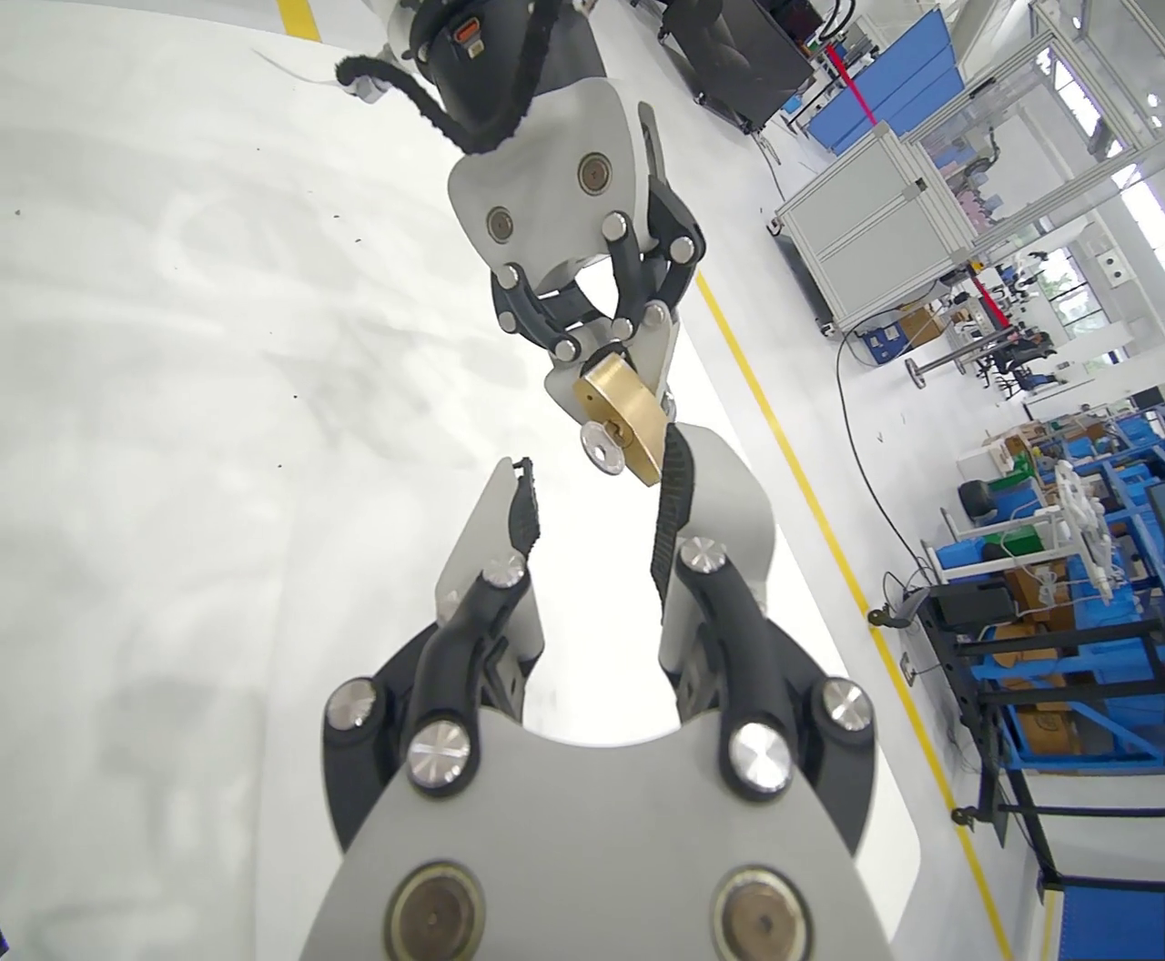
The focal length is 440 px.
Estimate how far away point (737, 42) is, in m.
2.726
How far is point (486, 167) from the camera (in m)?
0.143
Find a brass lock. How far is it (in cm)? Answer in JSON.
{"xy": [612, 395], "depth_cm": 15.1}
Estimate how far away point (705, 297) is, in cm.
207.9
